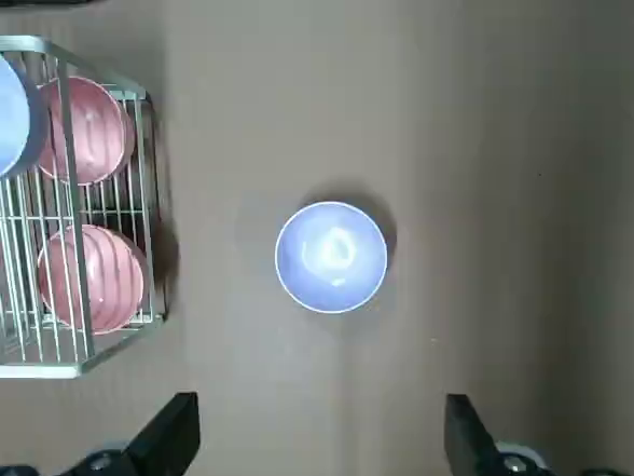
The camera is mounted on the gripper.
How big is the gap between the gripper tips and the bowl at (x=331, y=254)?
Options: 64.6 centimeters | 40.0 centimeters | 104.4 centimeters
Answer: 40.0 centimeters
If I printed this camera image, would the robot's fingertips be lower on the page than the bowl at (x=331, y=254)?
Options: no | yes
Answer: yes
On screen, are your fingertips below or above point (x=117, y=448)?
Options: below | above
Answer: above
